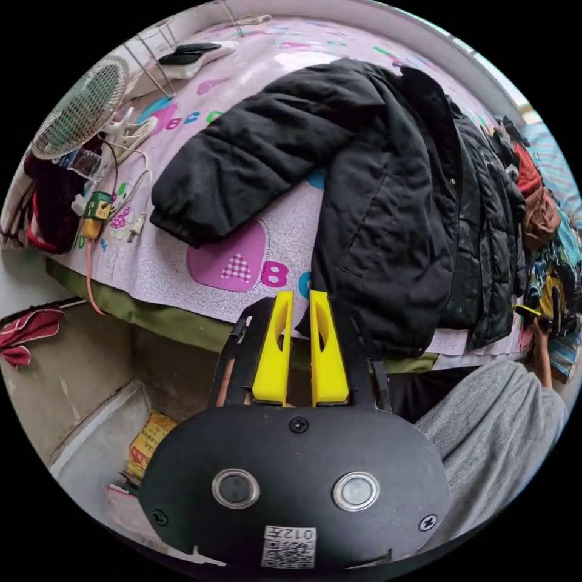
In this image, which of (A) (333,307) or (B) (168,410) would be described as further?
(B) (168,410)

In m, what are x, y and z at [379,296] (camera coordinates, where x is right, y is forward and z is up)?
(0.109, 0.201, 0.001)

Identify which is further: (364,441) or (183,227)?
(183,227)

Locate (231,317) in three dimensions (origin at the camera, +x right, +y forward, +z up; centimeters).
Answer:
(-8.5, 22.2, -2.8)

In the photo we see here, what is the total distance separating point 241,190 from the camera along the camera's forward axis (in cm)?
17.8

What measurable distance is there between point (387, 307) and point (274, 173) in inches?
8.77

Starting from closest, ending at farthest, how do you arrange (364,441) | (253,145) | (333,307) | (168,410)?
(364,441) → (333,307) → (253,145) → (168,410)

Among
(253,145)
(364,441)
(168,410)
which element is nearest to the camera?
(364,441)

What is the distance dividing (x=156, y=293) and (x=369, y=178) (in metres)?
0.343

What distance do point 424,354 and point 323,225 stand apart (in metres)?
0.289

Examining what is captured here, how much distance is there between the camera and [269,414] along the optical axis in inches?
1.95

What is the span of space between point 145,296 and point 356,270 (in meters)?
0.304

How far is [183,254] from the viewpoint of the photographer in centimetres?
20.9

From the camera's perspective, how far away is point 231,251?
0.696ft

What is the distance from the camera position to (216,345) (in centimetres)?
23.2

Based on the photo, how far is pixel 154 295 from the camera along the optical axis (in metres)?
0.207

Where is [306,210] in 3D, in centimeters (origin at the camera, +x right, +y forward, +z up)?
(1.7, 21.0, 11.4)

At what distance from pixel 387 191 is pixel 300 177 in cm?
11.8

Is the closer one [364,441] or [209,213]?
[364,441]

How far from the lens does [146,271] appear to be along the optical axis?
20.1 centimetres

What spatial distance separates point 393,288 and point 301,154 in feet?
0.694

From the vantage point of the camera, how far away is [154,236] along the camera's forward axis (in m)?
0.198

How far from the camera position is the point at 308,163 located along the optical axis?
0.183 metres
